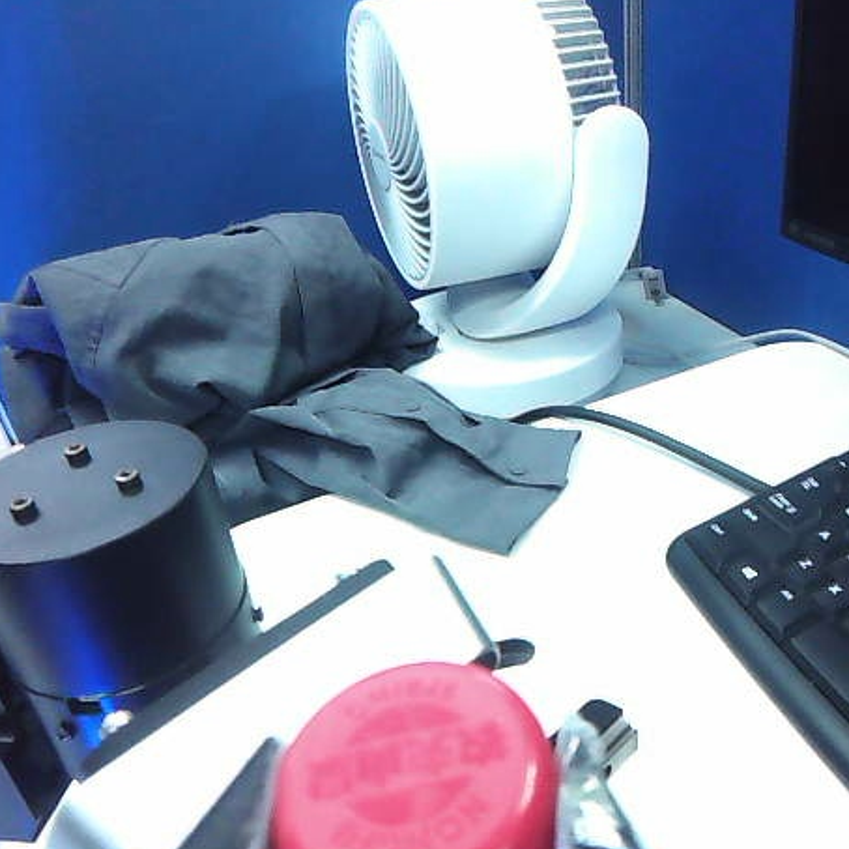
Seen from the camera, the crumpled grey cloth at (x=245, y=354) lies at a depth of 505 mm.
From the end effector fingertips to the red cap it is 11 mm.
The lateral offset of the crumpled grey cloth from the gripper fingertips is 151 mm left.
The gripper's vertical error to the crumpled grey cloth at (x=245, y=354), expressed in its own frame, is 146 mm down.
